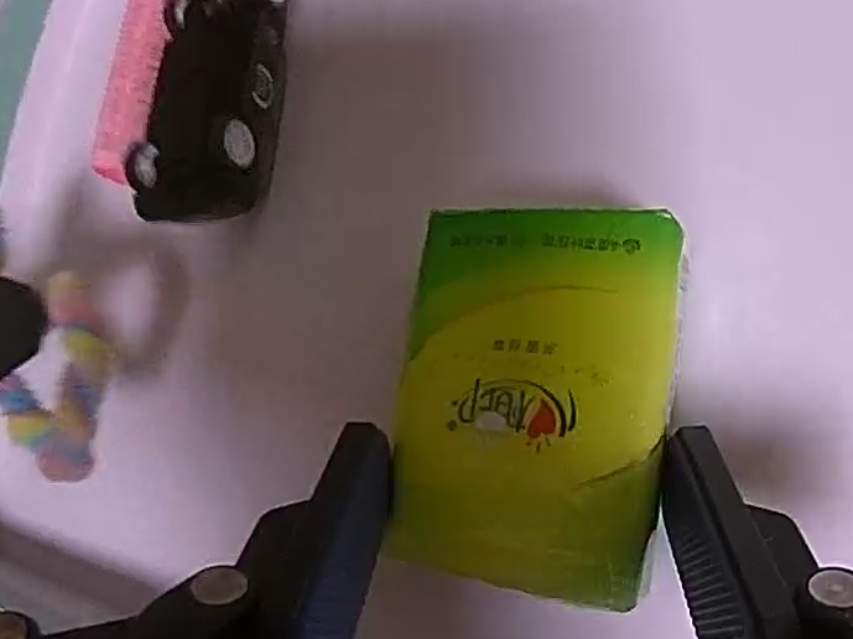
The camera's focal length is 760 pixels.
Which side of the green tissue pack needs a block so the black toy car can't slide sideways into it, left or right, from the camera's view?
Left.

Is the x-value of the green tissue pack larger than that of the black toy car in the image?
Yes.

